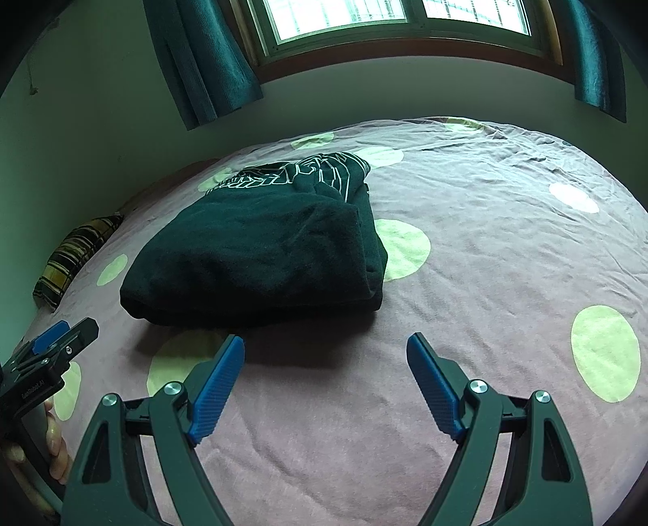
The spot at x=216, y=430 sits 0.152 m from the camera.
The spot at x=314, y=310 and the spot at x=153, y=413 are 0.170 m apart.
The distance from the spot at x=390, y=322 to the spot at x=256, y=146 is 0.690 m.
